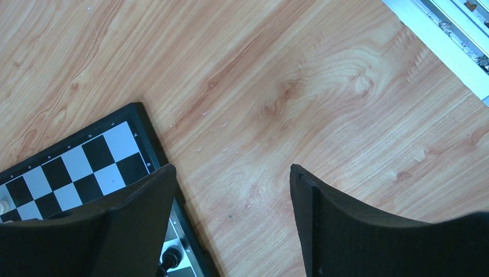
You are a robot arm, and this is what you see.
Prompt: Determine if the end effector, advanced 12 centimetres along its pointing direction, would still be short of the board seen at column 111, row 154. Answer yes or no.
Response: No.

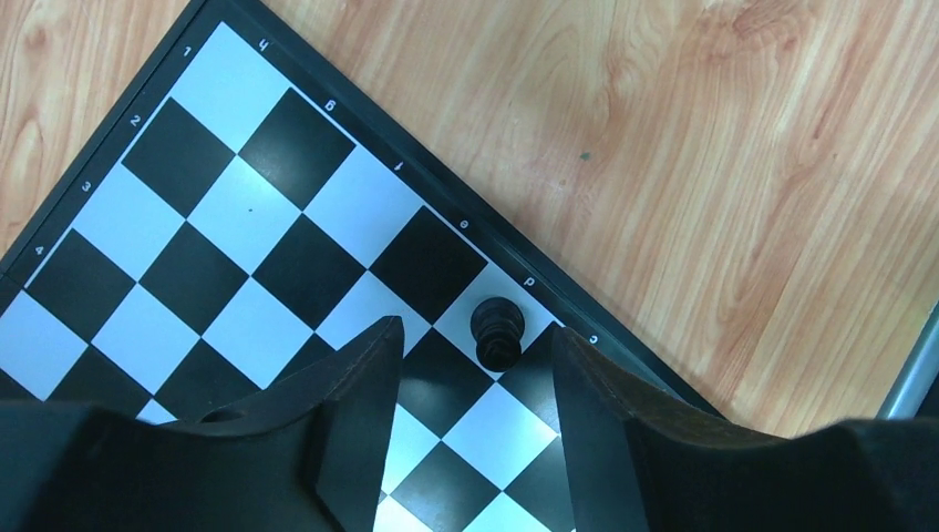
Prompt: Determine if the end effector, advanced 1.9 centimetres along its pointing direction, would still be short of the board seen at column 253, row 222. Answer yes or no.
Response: Yes.

